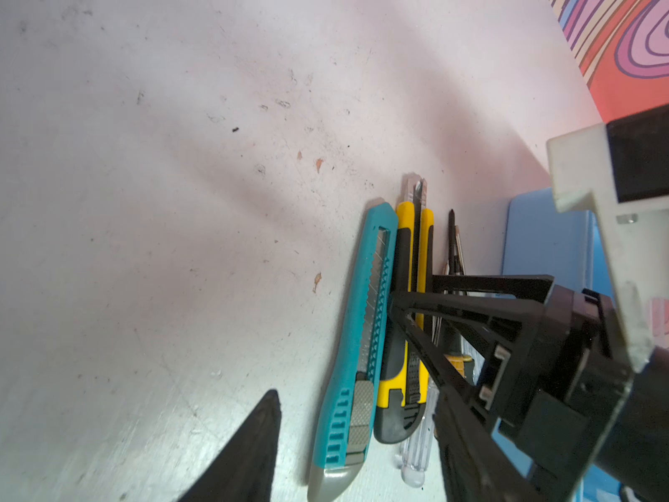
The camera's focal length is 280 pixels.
Which of the spot at (220, 202) and the yellow-black utility knife at (404, 217) is the camera farther from?
yellow-black utility knife at (404, 217)
Which of the spot at (600, 83) and the spot at (478, 472) is the camera farther from?
spot at (600, 83)
Which of the spot at (570, 476) and the spot at (190, 431) is the camera farther from?
spot at (190, 431)
Which of the spot at (549, 336) and the spot at (408, 181) is the camera farther from?
spot at (408, 181)
how far is it the yellow-black utility knife at (404, 217) to the spot at (408, 181)
Give it in cm. Just the number.
3.5
